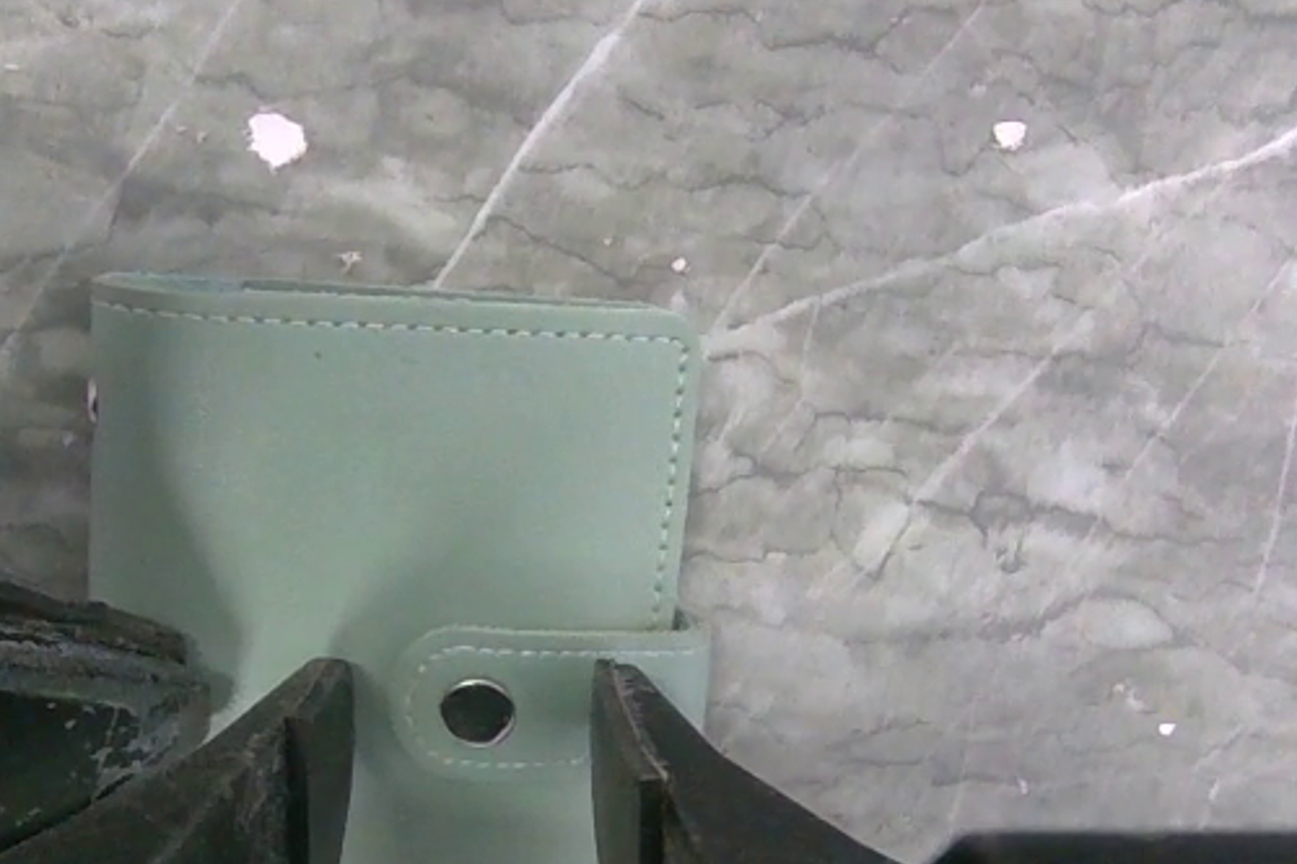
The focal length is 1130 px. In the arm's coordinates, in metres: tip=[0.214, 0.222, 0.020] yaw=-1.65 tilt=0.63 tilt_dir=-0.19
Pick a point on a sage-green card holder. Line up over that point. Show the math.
Sage-green card holder: pixel (398, 455)
Spot straight below the gripper: (468, 674)
Gap right in the image ≈ -0.009 m
Gap up in the image ≈ 0.030 m
Image right, in the arm's axes = (cos(yaw), sin(yaw)) = (cos(-1.65), sin(-1.65)) = (-0.079, -0.997)
Image up, in the arm's axes = (-sin(yaw), cos(yaw)) = (0.997, -0.079)
Move = gap right × image right + gap up × image up = -0.009 × (-0.079, -0.997) + 0.030 × (0.997, -0.079) = (0.031, 0.007) m
New position = tip + move = (0.214, 0.222) + (0.031, 0.007) = (0.245, 0.229) m
Distance to move = √(0.031² + 0.007²) = 0.032 m
Already lined up (within 0.02 m)? 0.032 ≥ 0.02, so no
